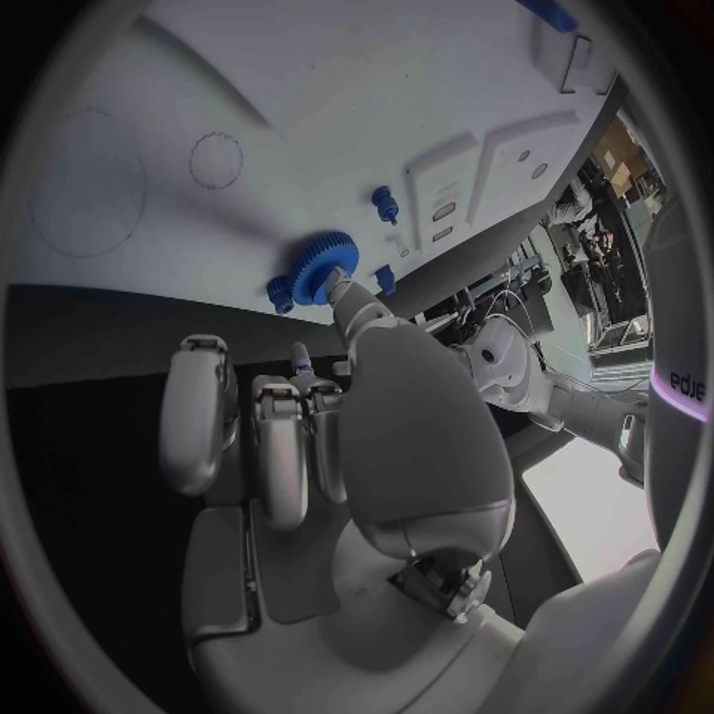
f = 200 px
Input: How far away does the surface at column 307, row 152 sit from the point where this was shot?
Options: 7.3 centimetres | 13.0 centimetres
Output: 7.3 centimetres
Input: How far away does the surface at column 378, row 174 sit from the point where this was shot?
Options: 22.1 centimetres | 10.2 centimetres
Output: 10.2 centimetres
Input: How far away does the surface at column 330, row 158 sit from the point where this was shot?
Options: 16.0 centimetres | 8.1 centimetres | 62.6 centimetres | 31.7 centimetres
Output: 8.1 centimetres
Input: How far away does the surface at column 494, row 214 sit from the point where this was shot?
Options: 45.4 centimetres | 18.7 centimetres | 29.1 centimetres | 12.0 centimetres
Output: 18.7 centimetres
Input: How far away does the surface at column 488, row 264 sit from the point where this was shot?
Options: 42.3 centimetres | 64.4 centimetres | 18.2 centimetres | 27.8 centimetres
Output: 42.3 centimetres
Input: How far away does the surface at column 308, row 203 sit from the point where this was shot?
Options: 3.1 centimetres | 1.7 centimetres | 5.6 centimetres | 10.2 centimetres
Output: 10.2 centimetres
